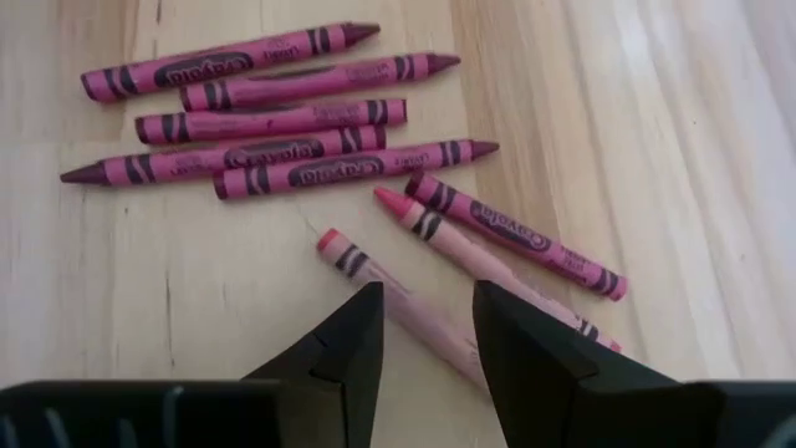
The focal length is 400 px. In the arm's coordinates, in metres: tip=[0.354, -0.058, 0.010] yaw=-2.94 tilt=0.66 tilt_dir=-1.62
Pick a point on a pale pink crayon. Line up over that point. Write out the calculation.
Pale pink crayon: pixel (454, 346)
Where the gripper would land: (419, 301)
Gap right in the image: about 0.011 m
Gap up in the image: about -0.013 m
Image right, in the arm's axes = (cos(yaw), sin(yaw)) = (cos(-2.94), sin(-2.94)) = (-0.980, -0.200)
Image up, in the arm's axes = (-sin(yaw), cos(yaw)) = (0.200, -0.980)
Move = gap right * image right + gap up * image up = 0.011 * (-0.980, -0.200) + (-0.013) * (0.200, -0.980) = (-0.013, 0.011) m
New position = tip + move = (0.354, -0.058) + (-0.013, 0.011) = (0.341, -0.047) m
Length of the move = sqrt((-0.013)^2 + 0.011^2) = 0.017 m
Already lined up (within 0.02 m)? 0.017 < 0.02, so yes
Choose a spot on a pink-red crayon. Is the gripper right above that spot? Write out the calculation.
Pink-red crayon: pixel (115, 82)
Where the gripper would land: (419, 301)
Gap right in the image: about -0.094 m
Gap up in the image: about 0.062 m
Image right, in the arm's axes = (cos(yaw), sin(yaw)) = (cos(-2.94), sin(-2.94)) = (-0.980, -0.200)
Image up, in the arm's axes = (-sin(yaw), cos(yaw)) = (0.200, -0.980)
Move = gap right * image right + gap up * image up = -0.094 * (-0.980, -0.200) + 0.062 * (0.200, -0.980) = (0.105, -0.042) m
New position = tip + move = (0.354, -0.058) + (0.105, -0.042) = (0.459, -0.100) m
Length of the move = sqrt(0.105^2 + (-0.042)^2) = 0.113 m
Lined up (within 0.02 m)? 0.113 >= 0.02, so no
